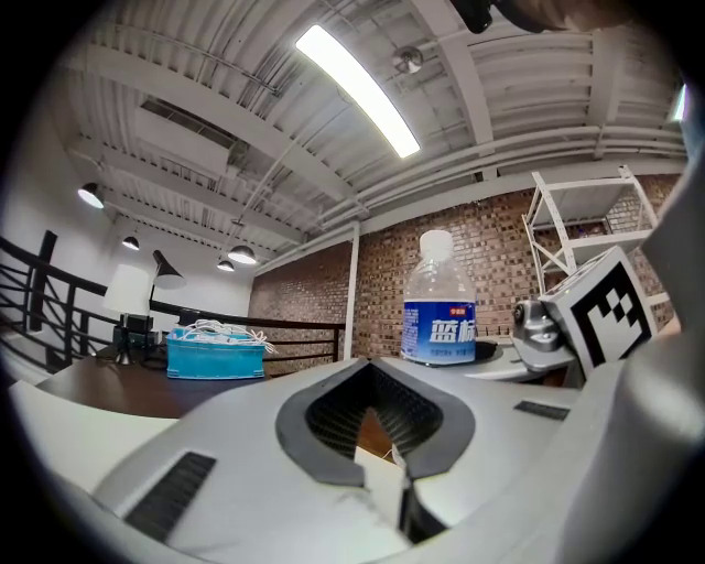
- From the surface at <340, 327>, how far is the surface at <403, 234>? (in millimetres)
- Roughly 1431mm in a straight line.
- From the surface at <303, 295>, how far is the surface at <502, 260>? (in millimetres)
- Roughly 3038mm in a straight line.
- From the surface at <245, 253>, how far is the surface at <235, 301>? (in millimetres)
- Roughly 2841mm in a straight line.
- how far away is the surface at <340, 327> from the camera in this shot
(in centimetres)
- 205.2cm from the camera.
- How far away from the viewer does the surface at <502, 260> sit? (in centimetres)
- 126.8cm or so.
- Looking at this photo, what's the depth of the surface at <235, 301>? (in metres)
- It's roughly 4.176m from the lens.
